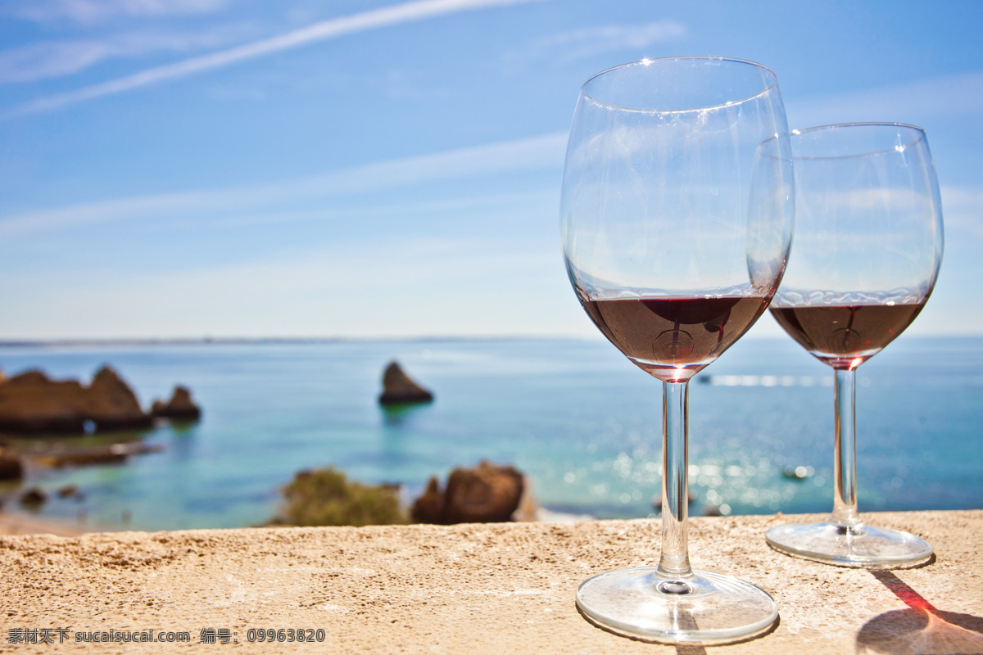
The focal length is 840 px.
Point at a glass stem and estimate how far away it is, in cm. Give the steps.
Location: (674, 481)
Opposite edges: (674, 383), (674, 577)
Span in pixels = 577 - 383 = 194 px
Physical span ≈ 6.9 cm
Distance from the camera = focal length * physical span / span in pixels = 840 * 6.9 / 194 = 29.9 cm
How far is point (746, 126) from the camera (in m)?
0.285
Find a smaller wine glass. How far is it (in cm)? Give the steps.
Location: (857, 295)
Opposite edges: (841, 562), (869, 123)
Span in pixels = sqrt((869 - 841)^2 + (562 - 123)^2) = 440 px
Physical span ≈ 20.2 cm
Distance from the camera = focal length * physical span / span in pixels = 840 * 20.2 / 440 = 38.6 cm
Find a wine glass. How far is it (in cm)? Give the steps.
Location: (674, 285)
Opposite edges: (674, 643), (678, 57)
Span in pixels = sqrt((678 - 674)^2 + (643 - 57)^2) = 586 px
Physical span ≈ 20.0 cm
Distance from the camera = focal length * physical span / span in pixels = 840 * 20.0 / 586 = 28.7 cm
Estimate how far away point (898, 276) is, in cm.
37.4
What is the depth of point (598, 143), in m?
0.291
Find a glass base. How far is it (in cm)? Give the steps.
Location: (675, 606)
Opposite edges: (577, 598), (777, 614)
Span in pixels = sqrt((777 - 577)^2 + (614 - 598)^2) = 201 px
Physical span ≈ 7.1 cm
Distance from the camera = focal length * physical span / span in pixels = 840 * 7.1 / 201 = 29.7 cm
